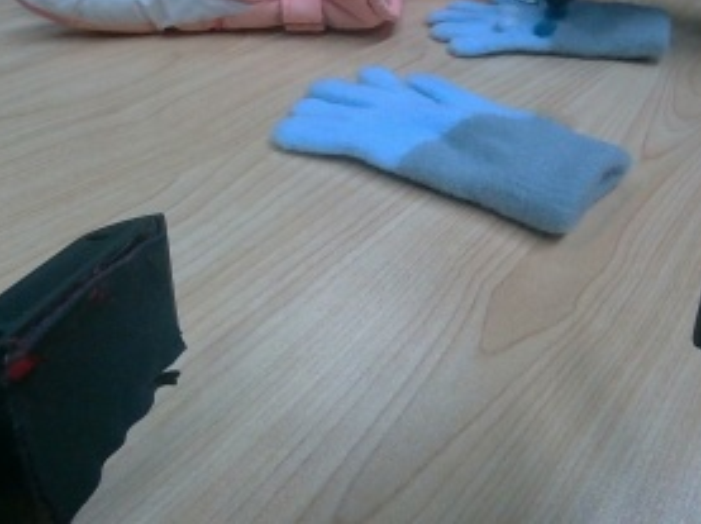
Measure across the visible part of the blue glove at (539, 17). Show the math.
Real size ~ 13.3 cm
Endpoints: (431, 14), (669, 22)
Apparent size = sqrt((669 - 431)**2 + (22 - 14)**2) = 238 px
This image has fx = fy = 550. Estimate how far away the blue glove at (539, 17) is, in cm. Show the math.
Depth = focal length * real size / apparent size = 550 * 13.3 / 238 = 30.7 cm
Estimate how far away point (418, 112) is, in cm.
23.0
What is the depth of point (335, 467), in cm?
12.6
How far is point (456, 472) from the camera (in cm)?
12.6
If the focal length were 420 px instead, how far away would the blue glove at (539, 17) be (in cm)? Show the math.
Depth = focal length * real size / apparent size = 420 * 13.3 / 238 = 23.5 cm
